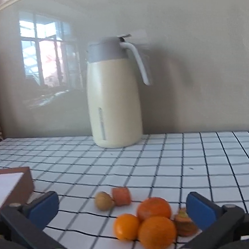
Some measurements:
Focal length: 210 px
**Is the yellowish fruit seen at (104, 201) small enough across to fit a 5cm opening?**
yes

**Estimate, in the real 3D scene, the distance from the cream thermos jug seen at (112, 98) to the yellowish fruit seen at (104, 201). Answer in cm.**
28.0cm

